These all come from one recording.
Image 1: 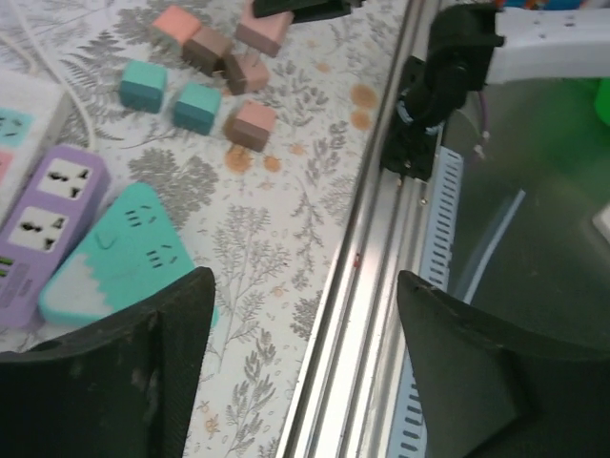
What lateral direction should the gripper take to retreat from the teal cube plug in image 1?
right
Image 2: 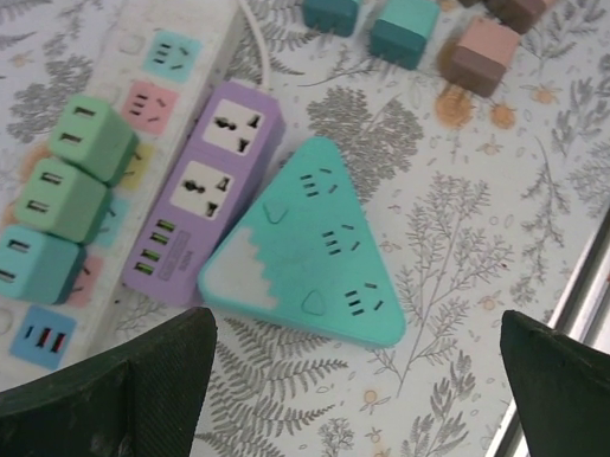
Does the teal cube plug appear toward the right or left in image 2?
right
